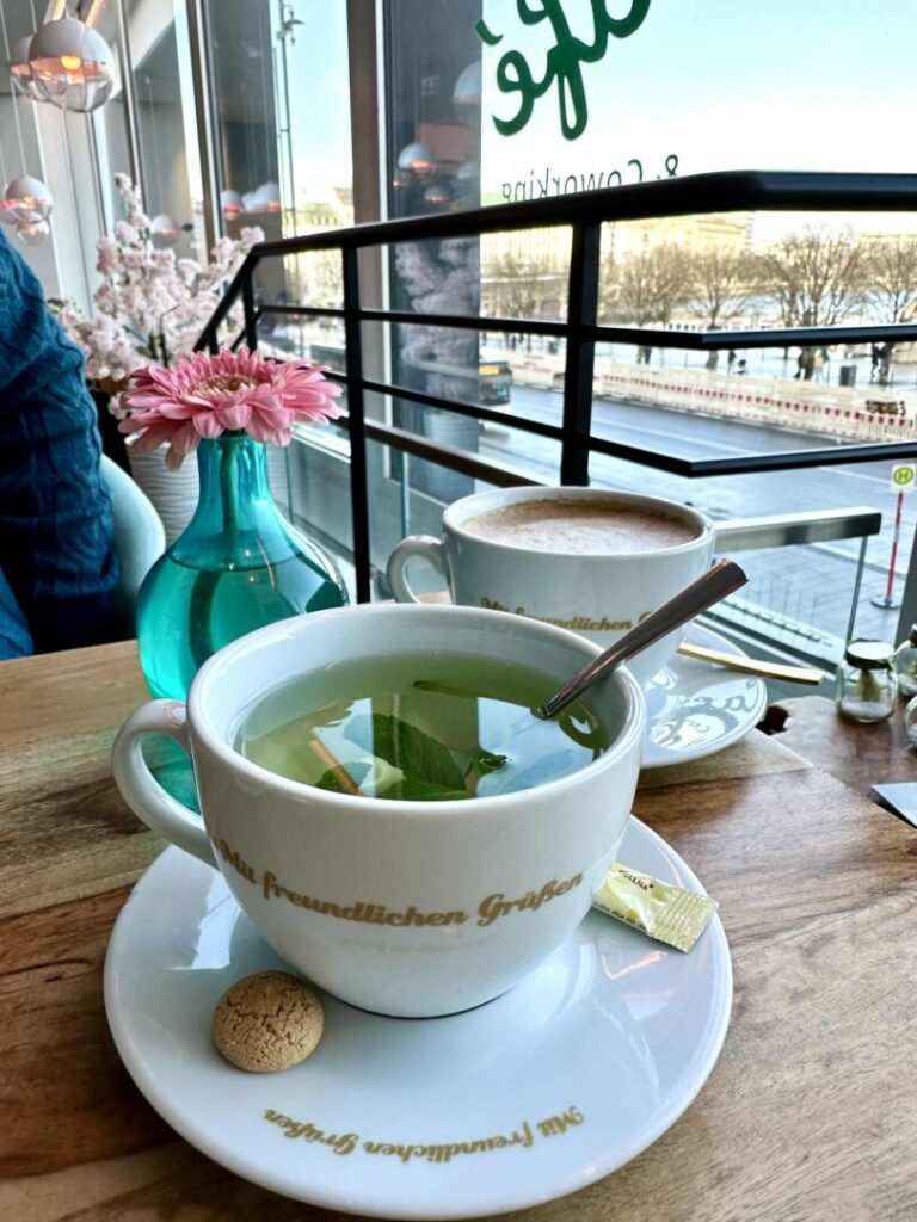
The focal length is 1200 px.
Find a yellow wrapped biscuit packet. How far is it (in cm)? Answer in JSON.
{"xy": [654, 907], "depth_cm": 33.4}
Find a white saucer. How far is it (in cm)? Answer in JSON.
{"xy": [423, 1073], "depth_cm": 28.8}
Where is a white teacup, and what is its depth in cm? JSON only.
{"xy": [389, 853], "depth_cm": 26.1}
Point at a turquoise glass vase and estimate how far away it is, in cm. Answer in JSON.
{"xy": [227, 569], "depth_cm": 44.5}
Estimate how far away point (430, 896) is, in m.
0.267
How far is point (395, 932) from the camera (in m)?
0.272
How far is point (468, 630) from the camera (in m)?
0.346
